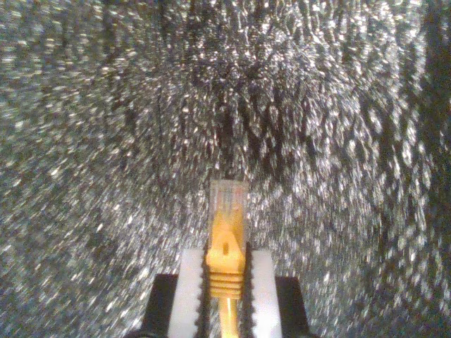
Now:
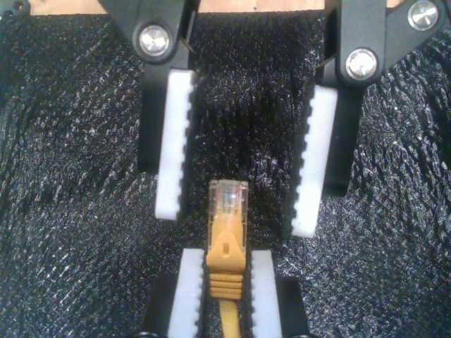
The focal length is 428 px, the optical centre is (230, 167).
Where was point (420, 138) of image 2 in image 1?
[394, 96]
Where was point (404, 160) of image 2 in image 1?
[357, 135]
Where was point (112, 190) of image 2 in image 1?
out of view
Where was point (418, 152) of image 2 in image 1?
[384, 121]
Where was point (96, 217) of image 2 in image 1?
out of view
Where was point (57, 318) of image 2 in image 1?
out of view
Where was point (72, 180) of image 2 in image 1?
out of view
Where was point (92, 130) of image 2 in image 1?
out of view
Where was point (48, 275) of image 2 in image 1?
out of view
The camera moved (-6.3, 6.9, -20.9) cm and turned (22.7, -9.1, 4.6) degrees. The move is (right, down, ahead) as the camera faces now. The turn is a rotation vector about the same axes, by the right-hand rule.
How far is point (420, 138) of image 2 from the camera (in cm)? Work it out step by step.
Match in image 1: (394, 96)
Lens distortion: small
Without the rotation = (394, 96) rotated by (-22.7, 9.1, -4.6) degrees = (480, 252)
Parallax in y = 252 − 138 = 114 px
Pixels from centre = 252 − 167 = 85 px
Depth = (focal length × move down − pixels from centre × move ahead) / parallax = (428 × 6.9 − 85 × (-20.9)) / 114 = (2953.2 − (-1776.5)) / 114 = 4729.7 / 114 = 41.5 cm
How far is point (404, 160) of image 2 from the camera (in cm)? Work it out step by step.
Match in image 1: (357, 135)
Lens distortion: small
Without the rotation = (357, 135) rotated by (-22.7, 9.1, -4.6) degrees = (448, 299)
Parallax in y = 299 − 160 = 139 px
Pixels from centre = 299 − 167 = 132 px
Depth = (focal length × move down − pixels from centre × move ahead) / parallax = (428 × 6.9 − 132 × (-20.9)) / 139 = (2953.2 − (-2758.8)) / 139 = 5712 / 139 = 41.1 cm
